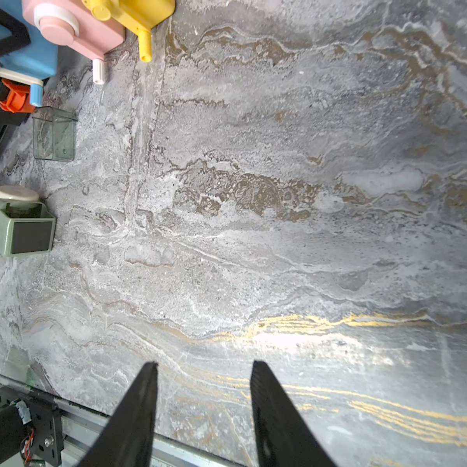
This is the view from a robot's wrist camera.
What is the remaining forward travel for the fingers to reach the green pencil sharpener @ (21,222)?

Roughly 22.3 cm.

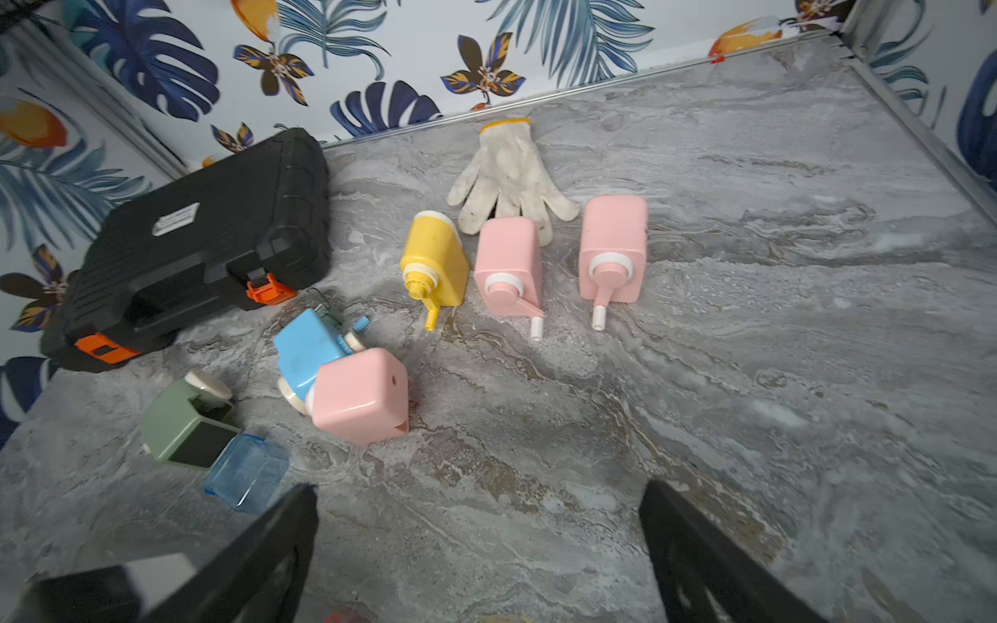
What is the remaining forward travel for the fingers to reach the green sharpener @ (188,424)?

Roughly 18.7 cm.

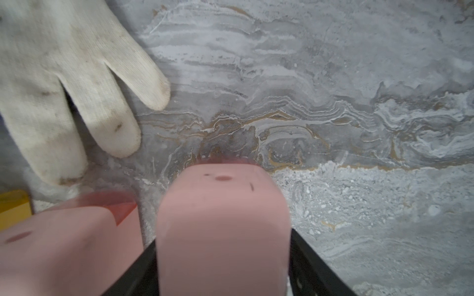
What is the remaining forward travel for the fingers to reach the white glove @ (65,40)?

Roughly 5.9 cm.

